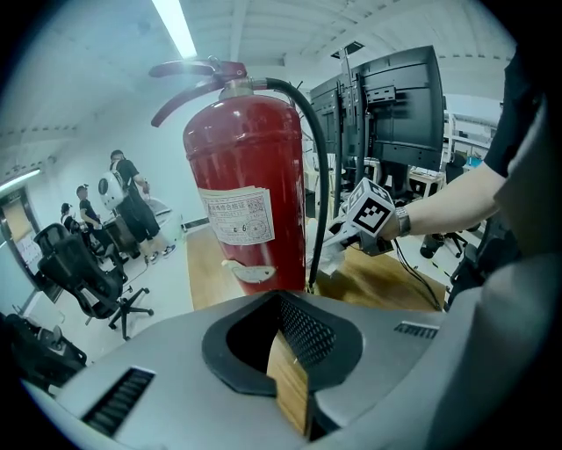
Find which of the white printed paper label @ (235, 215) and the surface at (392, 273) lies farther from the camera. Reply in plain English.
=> For the white printed paper label @ (235, 215) versus the surface at (392, 273), the deeper object is the surface at (392, 273).
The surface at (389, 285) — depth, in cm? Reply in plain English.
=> The distance between the lens and the surface at (389, 285) is 28.5 centimetres.
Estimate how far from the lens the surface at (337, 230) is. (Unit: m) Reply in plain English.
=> The camera sees the surface at (337, 230) at a depth of 0.314 metres.
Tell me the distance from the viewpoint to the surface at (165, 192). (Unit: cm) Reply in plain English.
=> The camera sees the surface at (165, 192) at a depth of 190.9 centimetres.
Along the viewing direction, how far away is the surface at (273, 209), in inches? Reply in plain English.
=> From the lens, the surface at (273, 209) is about 4.6 inches away.
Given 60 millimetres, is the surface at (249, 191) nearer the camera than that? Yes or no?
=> No.
